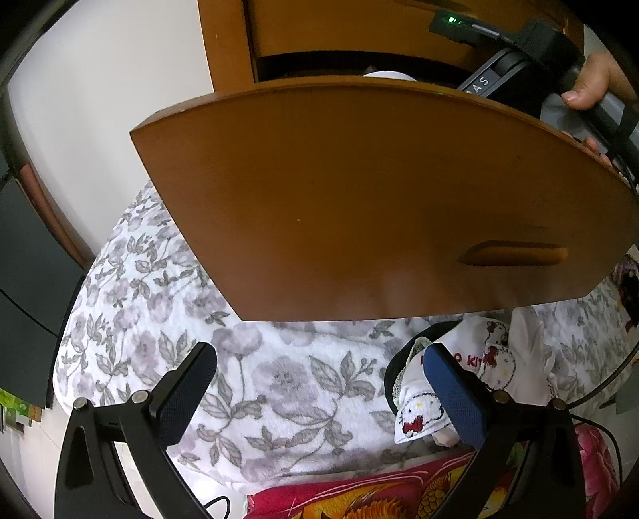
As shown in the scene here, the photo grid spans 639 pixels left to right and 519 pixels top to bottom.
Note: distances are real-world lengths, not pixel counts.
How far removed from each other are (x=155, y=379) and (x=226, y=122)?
331mm

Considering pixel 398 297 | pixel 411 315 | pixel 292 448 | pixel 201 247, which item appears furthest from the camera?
pixel 292 448

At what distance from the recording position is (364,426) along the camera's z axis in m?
0.222

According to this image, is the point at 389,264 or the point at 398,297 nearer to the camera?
the point at 389,264

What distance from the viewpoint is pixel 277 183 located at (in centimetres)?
8.0

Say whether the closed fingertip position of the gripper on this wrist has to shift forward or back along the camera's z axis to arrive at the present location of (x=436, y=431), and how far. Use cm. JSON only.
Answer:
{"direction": "forward", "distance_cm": 2.6}

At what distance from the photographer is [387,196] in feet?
0.275

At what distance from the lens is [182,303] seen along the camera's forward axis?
12.63 inches

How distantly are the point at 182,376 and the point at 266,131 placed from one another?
0.091 m

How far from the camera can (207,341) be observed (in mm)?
286

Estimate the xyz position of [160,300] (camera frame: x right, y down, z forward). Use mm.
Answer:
(-249, 41, 325)

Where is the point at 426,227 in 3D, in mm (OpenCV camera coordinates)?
(45, -20, 96)

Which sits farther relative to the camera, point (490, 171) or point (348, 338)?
point (348, 338)

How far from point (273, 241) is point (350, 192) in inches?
1.57

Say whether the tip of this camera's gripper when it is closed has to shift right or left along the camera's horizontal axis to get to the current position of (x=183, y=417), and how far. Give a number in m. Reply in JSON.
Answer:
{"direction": "left", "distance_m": 0.051}

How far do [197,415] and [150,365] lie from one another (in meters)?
0.104

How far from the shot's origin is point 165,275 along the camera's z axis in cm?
35.3

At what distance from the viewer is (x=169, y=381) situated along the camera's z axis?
7.2 centimetres

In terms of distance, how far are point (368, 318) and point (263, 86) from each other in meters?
0.149

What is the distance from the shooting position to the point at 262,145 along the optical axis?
2.67 inches

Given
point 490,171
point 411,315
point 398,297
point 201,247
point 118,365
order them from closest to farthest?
1. point 490,171
2. point 201,247
3. point 398,297
4. point 411,315
5. point 118,365

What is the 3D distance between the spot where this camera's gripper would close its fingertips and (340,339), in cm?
16.0

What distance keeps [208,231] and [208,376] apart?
6.6 cm

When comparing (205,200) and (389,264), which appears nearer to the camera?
(205,200)

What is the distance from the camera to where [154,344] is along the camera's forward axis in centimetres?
28.3

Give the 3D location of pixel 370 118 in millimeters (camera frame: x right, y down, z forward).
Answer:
(15, -46, 60)

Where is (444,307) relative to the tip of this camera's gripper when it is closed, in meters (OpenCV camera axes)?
(0.089, -0.012, 0.025)
